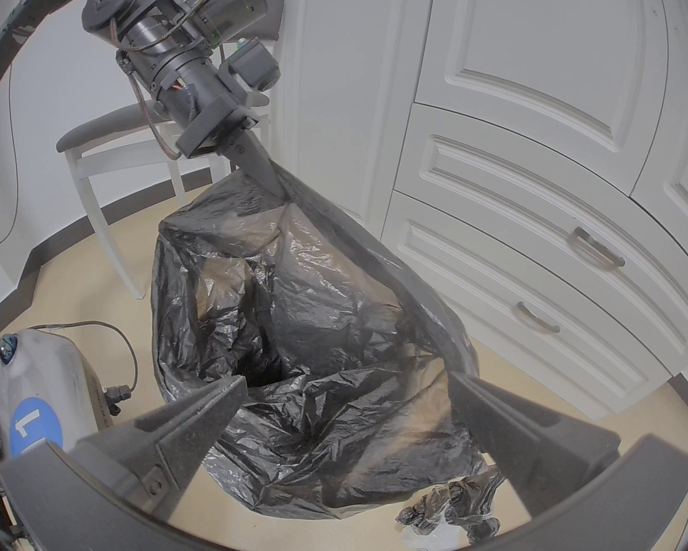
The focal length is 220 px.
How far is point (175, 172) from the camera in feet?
1.898

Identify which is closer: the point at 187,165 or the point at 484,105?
the point at 484,105

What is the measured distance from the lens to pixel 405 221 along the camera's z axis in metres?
0.472

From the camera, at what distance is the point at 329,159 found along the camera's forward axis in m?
0.527

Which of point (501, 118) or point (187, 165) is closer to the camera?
point (501, 118)

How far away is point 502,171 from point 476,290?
24.9 centimetres

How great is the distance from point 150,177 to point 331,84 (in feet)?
3.024

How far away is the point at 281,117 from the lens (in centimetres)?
55.2

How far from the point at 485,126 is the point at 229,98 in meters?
0.365

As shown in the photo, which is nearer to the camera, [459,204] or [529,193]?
[529,193]

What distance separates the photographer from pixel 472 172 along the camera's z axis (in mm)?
325

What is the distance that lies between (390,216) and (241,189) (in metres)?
0.373

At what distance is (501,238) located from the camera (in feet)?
1.130

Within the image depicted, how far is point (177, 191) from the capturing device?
620mm

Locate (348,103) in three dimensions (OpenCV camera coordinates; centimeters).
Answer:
(1.0, -37.9, 40.6)

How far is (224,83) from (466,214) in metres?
0.410

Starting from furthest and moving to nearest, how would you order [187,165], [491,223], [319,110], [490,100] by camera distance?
[187,165] > [319,110] > [491,223] > [490,100]

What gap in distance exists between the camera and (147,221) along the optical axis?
71.6cm

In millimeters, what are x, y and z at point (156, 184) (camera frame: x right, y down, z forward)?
(-879, -417, 774)

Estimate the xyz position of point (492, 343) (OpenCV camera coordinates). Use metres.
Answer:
(0.365, 0.168, 0.463)

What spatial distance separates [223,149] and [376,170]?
37.5 cm

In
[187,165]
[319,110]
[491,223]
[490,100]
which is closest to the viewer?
[490,100]

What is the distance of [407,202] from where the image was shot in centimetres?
44.6
